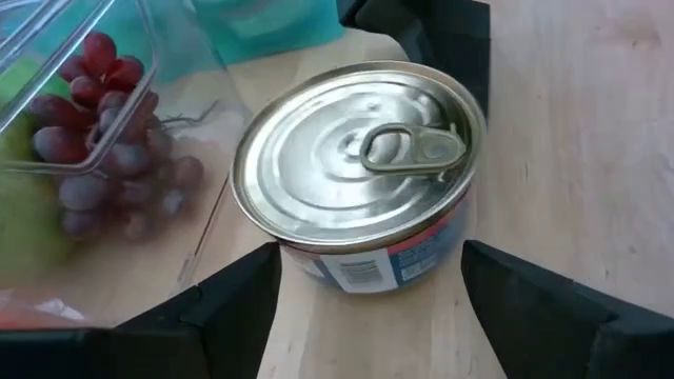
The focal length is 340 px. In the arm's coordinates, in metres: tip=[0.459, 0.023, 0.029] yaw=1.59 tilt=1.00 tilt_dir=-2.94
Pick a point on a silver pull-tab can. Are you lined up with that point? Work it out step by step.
Silver pull-tab can: pixel (363, 173)
Spot straight below the gripper: (371, 252)
Offset right in the image ≈ 0.001 m
Offset up in the image ≈ 0.022 m
Image right, in the arm's axes = (cos(yaw), sin(yaw)) = (cos(1.59), sin(1.59)) = (-0.019, 1.000)
Image up, in the arm's axes = (-sin(yaw), cos(yaw)) = (-1.000, -0.019)
Move = offset right · image right + offset up · image up = 0.001 · (-0.019, 1.000) + 0.022 · (-1.000, -0.019) = (-0.022, 0.001) m
Target = tip + move = (0.459, 0.023) + (-0.022, 0.001) = (0.437, 0.024) m
Distance to move = √((-0.022)² + 0.001²) = 0.022 m
Lined up (within 0.02 m)? 0.022 ≥ 0.02, so no
